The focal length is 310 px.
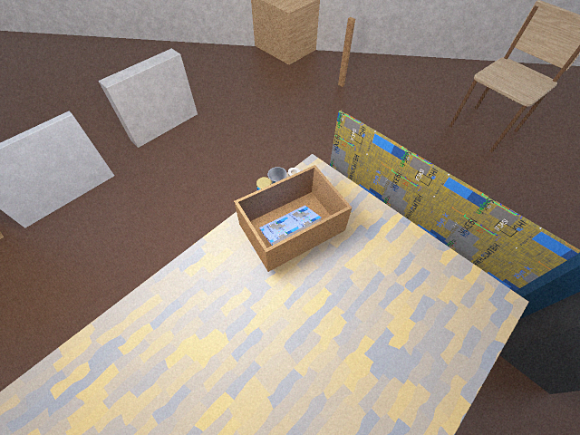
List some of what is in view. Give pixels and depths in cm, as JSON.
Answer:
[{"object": "book", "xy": [289, 225], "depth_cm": 127.8}]

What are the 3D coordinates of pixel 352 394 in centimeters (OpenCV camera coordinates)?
(20.0, 57.1, 101.1)

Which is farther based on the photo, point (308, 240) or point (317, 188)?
point (317, 188)

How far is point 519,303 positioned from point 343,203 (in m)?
0.758

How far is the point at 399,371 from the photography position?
3.446 feet

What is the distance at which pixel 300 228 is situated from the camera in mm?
1236

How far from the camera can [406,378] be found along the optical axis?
40.89 inches

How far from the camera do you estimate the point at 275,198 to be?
1349mm

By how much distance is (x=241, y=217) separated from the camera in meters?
1.240

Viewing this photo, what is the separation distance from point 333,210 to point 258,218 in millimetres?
326

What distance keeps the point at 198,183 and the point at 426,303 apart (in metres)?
1.723

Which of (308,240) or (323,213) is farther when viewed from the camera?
(323,213)

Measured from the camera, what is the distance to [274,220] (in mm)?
1350

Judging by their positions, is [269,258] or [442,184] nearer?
[269,258]

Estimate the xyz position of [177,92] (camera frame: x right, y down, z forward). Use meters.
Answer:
(-0.882, -0.974, 2.452)

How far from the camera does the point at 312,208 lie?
1412mm

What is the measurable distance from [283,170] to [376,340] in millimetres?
796

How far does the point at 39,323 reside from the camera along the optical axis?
1.736m
